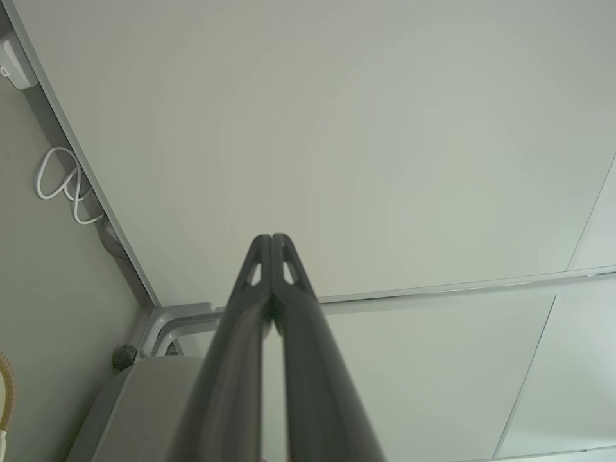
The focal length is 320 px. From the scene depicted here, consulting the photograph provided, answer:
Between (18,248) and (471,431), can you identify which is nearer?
(18,248)

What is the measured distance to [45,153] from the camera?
642 mm

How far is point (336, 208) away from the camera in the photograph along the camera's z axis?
0.782 metres

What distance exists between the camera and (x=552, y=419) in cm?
133.5

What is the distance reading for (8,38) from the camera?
528 millimetres

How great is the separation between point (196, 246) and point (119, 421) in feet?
1.359

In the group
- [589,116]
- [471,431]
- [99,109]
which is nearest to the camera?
[99,109]

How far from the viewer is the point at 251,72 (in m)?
0.596

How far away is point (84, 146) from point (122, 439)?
23.85 inches

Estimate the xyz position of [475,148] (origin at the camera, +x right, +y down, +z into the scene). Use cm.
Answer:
(36.6, -18.2, 71.4)

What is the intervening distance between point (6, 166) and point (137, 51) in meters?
0.339

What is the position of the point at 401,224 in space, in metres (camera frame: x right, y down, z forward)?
(0.234, -0.016, 0.818)

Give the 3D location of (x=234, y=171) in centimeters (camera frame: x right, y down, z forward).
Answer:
(-16.8, -13.8, 70.9)

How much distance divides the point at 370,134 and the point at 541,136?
1.216ft

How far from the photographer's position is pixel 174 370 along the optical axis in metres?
0.692

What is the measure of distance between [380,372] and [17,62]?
1.333 meters

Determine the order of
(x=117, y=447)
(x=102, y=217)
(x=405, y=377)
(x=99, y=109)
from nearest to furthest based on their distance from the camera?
(x=117, y=447) → (x=99, y=109) → (x=102, y=217) → (x=405, y=377)

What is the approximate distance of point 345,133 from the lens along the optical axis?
678mm

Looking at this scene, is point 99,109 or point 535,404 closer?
point 99,109

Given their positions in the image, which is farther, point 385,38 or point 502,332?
point 502,332

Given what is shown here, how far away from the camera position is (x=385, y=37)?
0.582 m

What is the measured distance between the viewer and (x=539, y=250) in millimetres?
888

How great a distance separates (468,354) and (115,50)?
130.7cm
